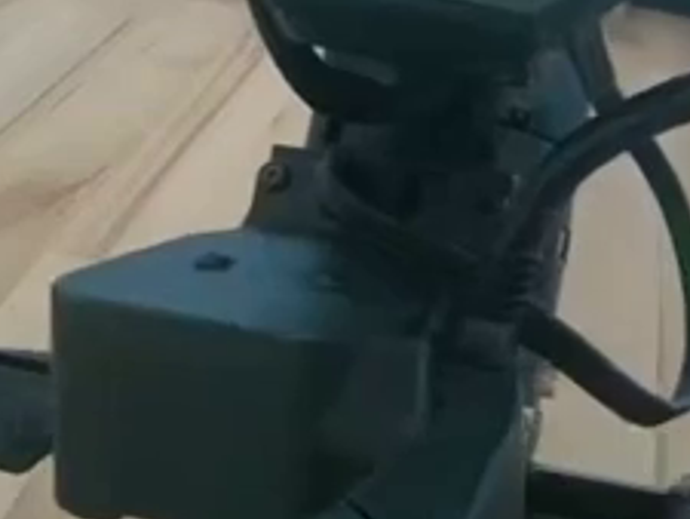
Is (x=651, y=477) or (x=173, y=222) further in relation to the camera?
(x=173, y=222)

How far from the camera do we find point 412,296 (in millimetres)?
145

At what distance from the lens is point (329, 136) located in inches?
7.24

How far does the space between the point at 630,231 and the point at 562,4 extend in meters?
0.297

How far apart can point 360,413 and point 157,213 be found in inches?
10.84

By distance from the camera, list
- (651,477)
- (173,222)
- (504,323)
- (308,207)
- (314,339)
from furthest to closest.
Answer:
(173,222) > (651,477) > (308,207) > (504,323) > (314,339)

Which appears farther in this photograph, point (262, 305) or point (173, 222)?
point (173, 222)

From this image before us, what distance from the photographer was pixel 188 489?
140mm

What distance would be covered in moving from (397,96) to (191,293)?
0.052 metres

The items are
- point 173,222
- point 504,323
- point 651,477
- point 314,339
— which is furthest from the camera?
point 173,222

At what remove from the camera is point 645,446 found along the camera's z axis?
0.307 meters

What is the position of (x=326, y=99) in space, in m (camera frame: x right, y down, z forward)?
(-0.002, -0.027, 0.168)

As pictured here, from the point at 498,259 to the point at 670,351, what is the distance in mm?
211

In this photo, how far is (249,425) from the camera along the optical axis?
5.24 inches

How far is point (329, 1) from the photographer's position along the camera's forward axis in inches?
4.91

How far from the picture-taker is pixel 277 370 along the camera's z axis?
12.9cm

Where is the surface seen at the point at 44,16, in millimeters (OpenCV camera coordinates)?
(-140, -117, 508)

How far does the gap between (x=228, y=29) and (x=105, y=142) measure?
11.6cm

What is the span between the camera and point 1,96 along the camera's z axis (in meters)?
0.450

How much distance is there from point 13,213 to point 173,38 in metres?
0.149

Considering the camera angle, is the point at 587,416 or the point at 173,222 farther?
the point at 173,222

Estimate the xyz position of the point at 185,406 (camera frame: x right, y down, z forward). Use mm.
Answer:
(-20, 19, 137)

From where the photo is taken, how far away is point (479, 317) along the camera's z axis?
0.153 meters
